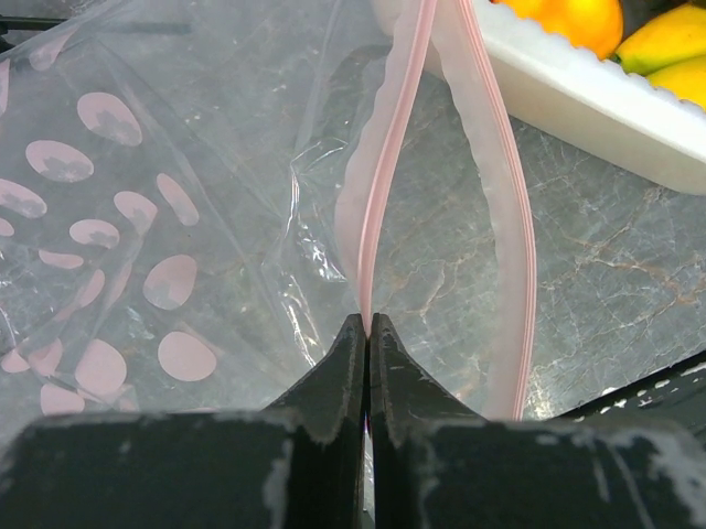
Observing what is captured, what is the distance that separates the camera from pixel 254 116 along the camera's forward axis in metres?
0.321

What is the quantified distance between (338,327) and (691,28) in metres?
0.261

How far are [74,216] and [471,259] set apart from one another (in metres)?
0.268

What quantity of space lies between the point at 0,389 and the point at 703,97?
46.1cm

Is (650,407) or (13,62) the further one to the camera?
(650,407)

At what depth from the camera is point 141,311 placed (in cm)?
32.9

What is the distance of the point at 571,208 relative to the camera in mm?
325

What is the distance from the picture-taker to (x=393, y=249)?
327 mm

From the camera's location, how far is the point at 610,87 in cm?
17.4

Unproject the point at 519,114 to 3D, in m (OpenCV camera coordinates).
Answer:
(0.106, -0.096, 0.300)

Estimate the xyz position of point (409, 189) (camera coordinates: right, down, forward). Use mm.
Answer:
(39, -51, 324)

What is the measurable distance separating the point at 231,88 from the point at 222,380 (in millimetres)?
198

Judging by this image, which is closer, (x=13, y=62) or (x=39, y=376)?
(x=13, y=62)

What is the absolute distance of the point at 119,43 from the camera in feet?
1.044

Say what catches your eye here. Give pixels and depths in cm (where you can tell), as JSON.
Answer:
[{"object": "zipper", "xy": [386, 187]}, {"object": "zip-top bag", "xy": [110, 254], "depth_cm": 32.6}]

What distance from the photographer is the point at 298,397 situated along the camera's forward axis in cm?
8.6

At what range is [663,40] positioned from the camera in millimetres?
238
